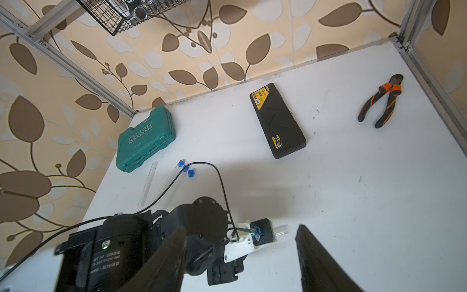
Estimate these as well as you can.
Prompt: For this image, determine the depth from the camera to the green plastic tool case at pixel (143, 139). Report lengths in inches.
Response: approx. 25.4 in

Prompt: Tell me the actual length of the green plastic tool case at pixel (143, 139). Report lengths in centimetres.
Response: approx. 26.3 cm

